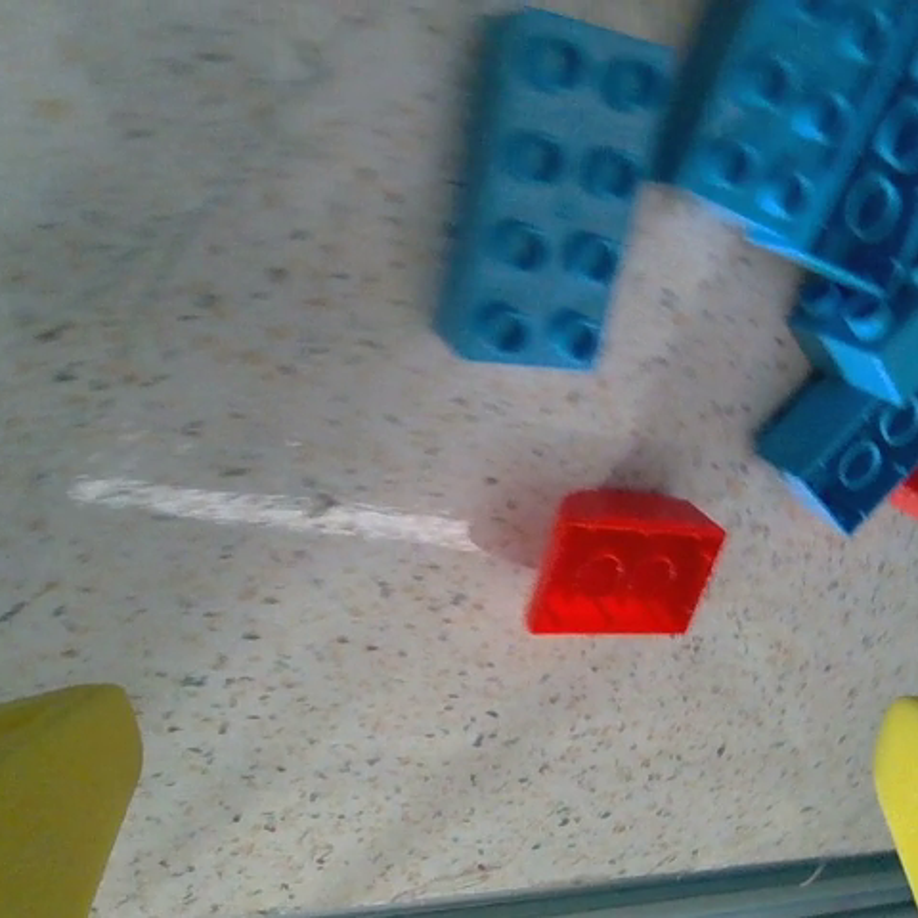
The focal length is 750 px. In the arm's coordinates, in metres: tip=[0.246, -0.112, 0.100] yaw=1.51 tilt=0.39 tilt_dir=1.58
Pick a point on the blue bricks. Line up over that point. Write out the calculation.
Blue bricks: at (551, 192)
Where the gripper would land: (354, 449)
Error right in the image: about 0.038 m
Error up in the image: about 0.056 m
Image right, in the arm's axes = (cos(yaw), sin(yaw)) = (cos(1.51), sin(1.51)) = (0.061, 0.998)
Image up, in the arm's axes = (-sin(yaw), cos(yaw)) = (-0.998, 0.061)
Move = error right * image right + error up * image up = 0.038 * (0.061, 0.998) + 0.056 * (-0.998, 0.061) = (-0.054, 0.041) m
Goal = tip + move = (0.246, -0.112) + (-0.054, 0.041) = (0.192, -0.071) m
Length of the move = sqrt((-0.054)^2 + 0.041^2) = 0.068 m
Lined up before the move (within 0.02 m)? 0.068 >= 0.02, so no
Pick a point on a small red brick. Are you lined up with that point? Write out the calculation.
Small red brick: at (624, 561)
Where the gripper would land: (354, 449)
Error right in the image: about 0.059 m
Error up in the image: about -0.030 m
Image right, in the arm's axes = (cos(yaw), sin(yaw)) = (cos(1.51), sin(1.51)) = (0.061, 0.998)
Image up, in the arm's axes = (-sin(yaw), cos(yaw)) = (-0.998, 0.061)
Move = error right * image right + error up * image up = 0.059 * (0.061, 0.998) + (-0.030) * (-0.998, 0.061) = (0.034, 0.057) m
Goal = tip + move = (0.246, -0.112) + (0.034, 0.057) = (0.280, -0.055) m
Length of the move = sqrt(0.034^2 + 0.057^2) = 0.066 m
Lined up (within 0.02 m)? 0.066 >= 0.02, so no
